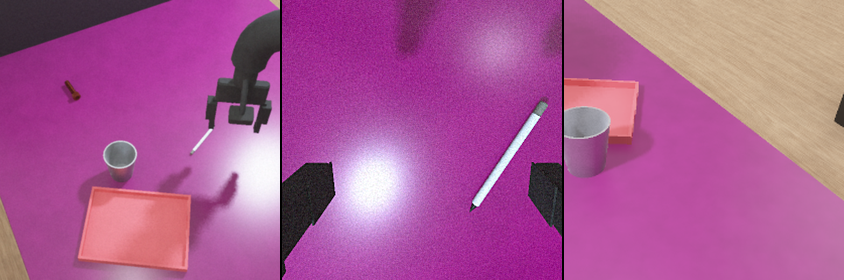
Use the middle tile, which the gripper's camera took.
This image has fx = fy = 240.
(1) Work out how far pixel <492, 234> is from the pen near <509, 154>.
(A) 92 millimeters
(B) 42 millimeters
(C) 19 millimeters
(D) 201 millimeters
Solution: A
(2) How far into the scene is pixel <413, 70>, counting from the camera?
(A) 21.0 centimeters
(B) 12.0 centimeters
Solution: A
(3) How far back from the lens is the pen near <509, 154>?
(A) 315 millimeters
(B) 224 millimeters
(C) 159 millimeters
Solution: B
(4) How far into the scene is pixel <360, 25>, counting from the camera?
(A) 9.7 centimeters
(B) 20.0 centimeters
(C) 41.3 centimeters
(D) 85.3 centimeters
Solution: B
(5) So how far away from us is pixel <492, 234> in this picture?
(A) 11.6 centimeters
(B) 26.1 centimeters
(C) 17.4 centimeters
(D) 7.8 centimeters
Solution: B
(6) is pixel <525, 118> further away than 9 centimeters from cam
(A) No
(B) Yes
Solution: B
